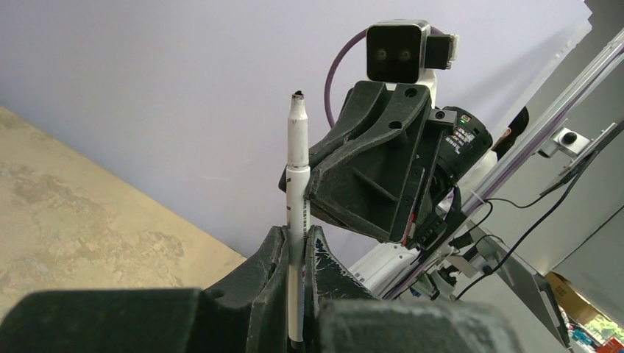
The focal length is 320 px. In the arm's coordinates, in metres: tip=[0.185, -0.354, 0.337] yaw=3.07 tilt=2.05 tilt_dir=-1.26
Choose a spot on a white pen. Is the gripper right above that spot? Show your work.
White pen: at (297, 167)
Where the gripper would land: (300, 230)
Offset right in the image ~ -0.020 m
Offset up in the image ~ -0.017 m (measured in the arm's xy plane; from this camera angle, the point appears above the landing spot)
Image right, in the arm's axes = (cos(yaw), sin(yaw)) = (cos(3.07), sin(3.07)) = (-0.997, 0.072)
Image up, in the arm's axes = (-sin(yaw), cos(yaw)) = (-0.072, -0.997)
Move = offset right * image right + offset up * image up = -0.020 * (-0.997, 0.072) + (-0.017) * (-0.072, -0.997) = (0.021, 0.016) m
New position = tip + move = (0.185, -0.354) + (0.021, 0.016) = (0.206, -0.338) m
Distance to move = sqrt(0.021**2 + 0.016**2) = 0.026 m
Lined up (within 0.02 m)? 0.026 >= 0.02, so no
